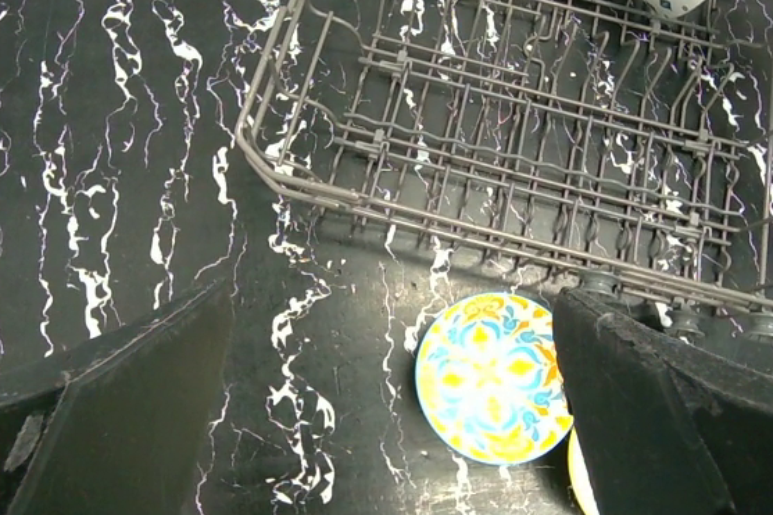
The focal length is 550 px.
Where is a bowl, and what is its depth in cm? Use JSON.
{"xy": [487, 375], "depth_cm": 43.3}
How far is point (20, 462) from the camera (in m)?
0.063
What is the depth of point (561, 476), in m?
0.424
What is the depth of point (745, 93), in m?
0.521
